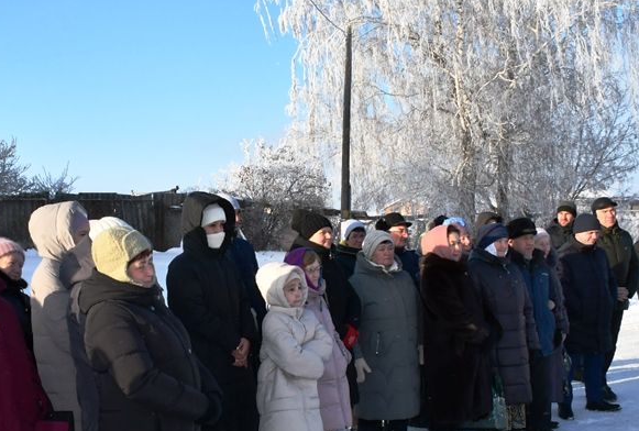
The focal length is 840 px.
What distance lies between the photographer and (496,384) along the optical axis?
6.50 m

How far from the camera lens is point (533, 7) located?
19.2 m

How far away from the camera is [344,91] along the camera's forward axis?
1882 centimetres

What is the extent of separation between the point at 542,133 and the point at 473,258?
13685 mm

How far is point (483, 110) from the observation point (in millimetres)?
19483

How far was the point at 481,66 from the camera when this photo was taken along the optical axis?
64.3 ft

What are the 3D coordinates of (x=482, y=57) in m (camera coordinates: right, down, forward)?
(3.69, -3.58, 19.69)

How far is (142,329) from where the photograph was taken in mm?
3452

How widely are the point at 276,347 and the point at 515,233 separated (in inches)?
127

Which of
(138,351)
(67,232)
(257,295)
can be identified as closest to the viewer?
(138,351)

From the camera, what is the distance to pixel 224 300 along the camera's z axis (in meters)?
4.89

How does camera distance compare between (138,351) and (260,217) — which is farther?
(260,217)

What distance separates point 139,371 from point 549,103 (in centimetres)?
1749

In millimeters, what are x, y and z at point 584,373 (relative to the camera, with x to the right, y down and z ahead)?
(2633, 1577, 8433)

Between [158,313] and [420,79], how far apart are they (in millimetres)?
17178

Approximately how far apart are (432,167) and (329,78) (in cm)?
334

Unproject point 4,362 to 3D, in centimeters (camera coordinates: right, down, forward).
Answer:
(-144, 67, 374)

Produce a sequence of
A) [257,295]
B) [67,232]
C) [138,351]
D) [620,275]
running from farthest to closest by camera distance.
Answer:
[620,275] > [257,295] > [67,232] > [138,351]

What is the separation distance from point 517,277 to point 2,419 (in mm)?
4369

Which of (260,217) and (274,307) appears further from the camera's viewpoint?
(260,217)

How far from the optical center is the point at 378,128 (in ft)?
67.7

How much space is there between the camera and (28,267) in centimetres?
1843

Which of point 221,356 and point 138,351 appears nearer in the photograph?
point 138,351
